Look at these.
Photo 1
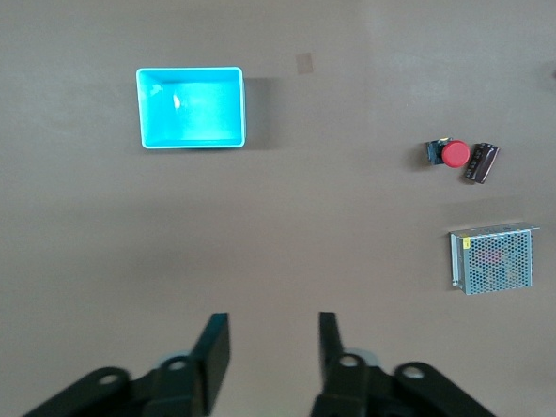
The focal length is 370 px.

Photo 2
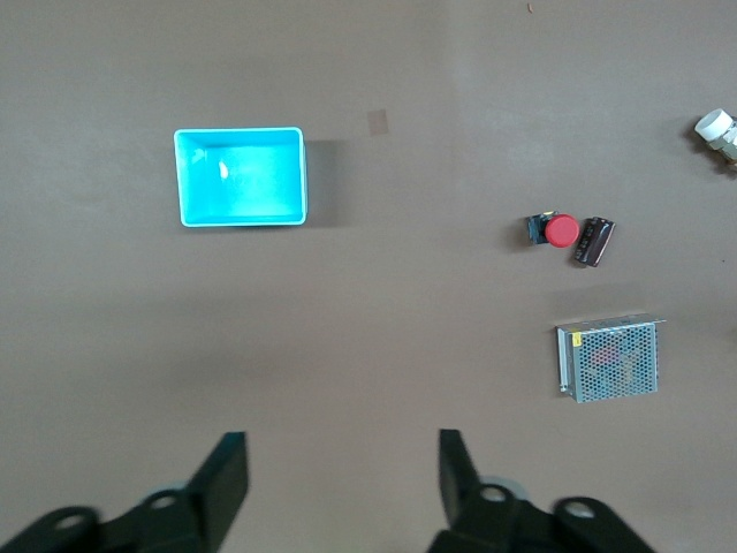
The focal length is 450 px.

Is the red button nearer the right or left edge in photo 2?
Right.
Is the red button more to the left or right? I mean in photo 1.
Right.
